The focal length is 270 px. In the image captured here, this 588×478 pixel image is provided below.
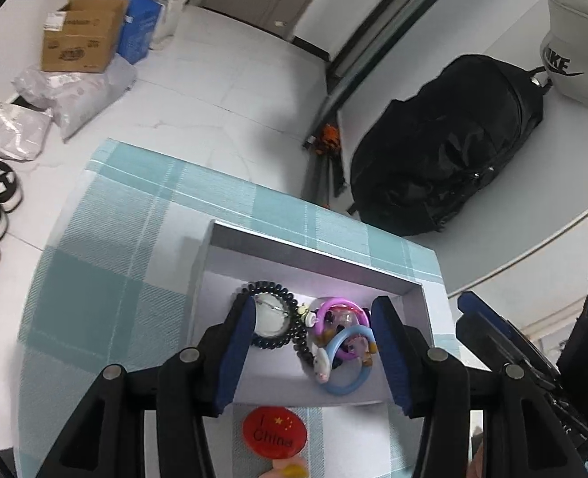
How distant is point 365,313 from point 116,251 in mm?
208

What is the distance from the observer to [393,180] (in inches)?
19.10

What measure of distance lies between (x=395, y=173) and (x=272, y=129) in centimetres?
73.0

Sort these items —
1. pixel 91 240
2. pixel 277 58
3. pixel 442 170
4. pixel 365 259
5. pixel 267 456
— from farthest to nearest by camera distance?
pixel 277 58 → pixel 442 170 → pixel 365 259 → pixel 91 240 → pixel 267 456

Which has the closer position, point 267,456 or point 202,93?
point 267,456

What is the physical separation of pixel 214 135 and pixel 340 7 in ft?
5.649

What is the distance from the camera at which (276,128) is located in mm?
1087

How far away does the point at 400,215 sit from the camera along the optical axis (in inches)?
19.62

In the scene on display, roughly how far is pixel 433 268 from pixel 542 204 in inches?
9.65

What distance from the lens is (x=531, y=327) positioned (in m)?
0.821

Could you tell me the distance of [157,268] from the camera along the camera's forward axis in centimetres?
18.0

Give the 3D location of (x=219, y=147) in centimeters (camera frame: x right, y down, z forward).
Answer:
(-25.7, -30.9, 87.5)

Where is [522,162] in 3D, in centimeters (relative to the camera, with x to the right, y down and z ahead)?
(42.1, -14.2, 36.1)

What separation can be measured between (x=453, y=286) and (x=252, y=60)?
61.22 inches

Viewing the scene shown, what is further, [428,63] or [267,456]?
[428,63]

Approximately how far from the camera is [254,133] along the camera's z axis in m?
1.002

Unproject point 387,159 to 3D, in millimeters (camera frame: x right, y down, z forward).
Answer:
(182, -157, 499)

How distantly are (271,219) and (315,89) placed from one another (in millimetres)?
1557

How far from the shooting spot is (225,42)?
1.336 m

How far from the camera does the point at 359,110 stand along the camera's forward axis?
108.9cm

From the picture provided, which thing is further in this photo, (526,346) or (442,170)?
(442,170)

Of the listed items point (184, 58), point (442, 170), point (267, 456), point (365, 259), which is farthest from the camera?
point (184, 58)

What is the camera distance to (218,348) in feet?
0.265
